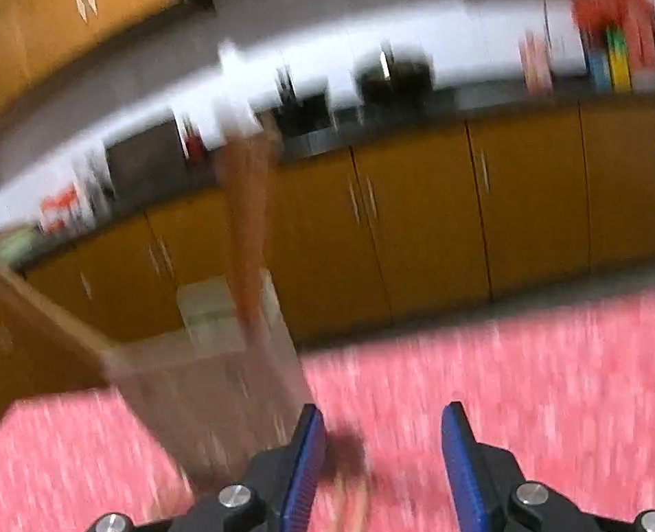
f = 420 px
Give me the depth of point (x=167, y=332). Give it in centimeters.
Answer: Approximately 161.4 centimeters.
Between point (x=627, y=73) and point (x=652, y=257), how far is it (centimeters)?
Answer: Approximately 82.0 centimeters.
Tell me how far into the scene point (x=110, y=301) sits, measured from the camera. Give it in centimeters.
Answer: Approximately 157.6 centimeters.
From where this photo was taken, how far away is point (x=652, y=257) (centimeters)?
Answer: Approximately 135.1 centimeters.
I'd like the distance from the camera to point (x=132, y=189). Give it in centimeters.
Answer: Approximately 190.4 centimeters.
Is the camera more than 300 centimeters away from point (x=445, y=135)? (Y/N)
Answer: N.
